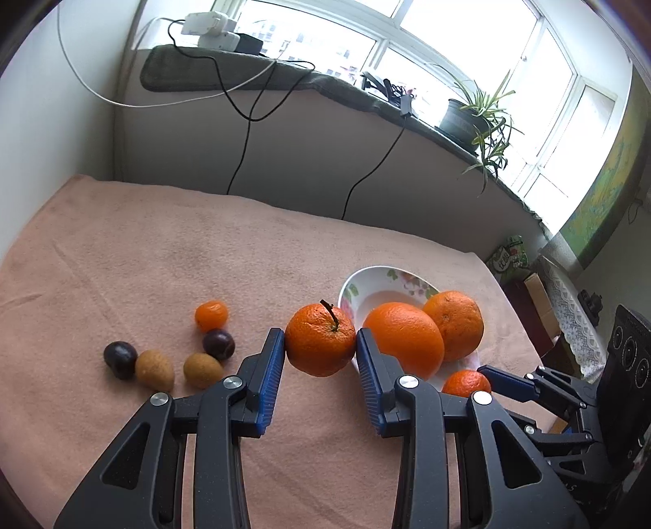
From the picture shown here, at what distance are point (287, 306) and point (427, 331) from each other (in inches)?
5.02

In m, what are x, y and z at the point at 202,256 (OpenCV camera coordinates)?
(-0.117, -0.013, 0.228)

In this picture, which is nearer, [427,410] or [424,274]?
[427,410]

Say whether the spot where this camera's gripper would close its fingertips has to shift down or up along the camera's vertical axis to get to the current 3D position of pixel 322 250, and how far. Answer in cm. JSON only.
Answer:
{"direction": "up", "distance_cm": 6.0}

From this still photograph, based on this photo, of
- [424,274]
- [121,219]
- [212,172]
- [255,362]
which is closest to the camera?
[255,362]

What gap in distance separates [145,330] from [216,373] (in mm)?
72

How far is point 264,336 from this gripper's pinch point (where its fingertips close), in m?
0.086

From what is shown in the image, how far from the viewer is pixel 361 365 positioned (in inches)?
3.96

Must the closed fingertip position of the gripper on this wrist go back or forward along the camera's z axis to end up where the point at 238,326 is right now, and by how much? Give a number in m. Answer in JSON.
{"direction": "forward", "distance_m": 0.066}

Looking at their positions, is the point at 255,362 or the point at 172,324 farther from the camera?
the point at 172,324

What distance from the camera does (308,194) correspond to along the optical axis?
480 millimetres

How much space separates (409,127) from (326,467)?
534mm

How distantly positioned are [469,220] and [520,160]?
1.541 m

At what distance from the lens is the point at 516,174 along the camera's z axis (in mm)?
1473

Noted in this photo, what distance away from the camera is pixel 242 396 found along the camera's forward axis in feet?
0.242

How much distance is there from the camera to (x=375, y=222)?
0.571 m

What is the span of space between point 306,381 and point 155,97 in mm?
477

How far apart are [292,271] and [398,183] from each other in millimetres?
365

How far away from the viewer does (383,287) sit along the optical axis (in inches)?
10.73

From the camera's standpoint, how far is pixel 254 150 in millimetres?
393

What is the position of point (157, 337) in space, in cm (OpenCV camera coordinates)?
(-12.7, 5.2, 15.9)

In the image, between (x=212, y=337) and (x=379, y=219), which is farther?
(x=379, y=219)

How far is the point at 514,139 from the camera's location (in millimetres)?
1215

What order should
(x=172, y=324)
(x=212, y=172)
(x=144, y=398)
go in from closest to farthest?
(x=144, y=398), (x=172, y=324), (x=212, y=172)

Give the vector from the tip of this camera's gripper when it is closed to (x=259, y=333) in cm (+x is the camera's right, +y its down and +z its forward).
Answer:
(-5.1, 1.8, 6.9)

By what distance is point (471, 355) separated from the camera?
233 millimetres

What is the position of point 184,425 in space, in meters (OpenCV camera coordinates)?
(-0.045, 0.051, 0.062)
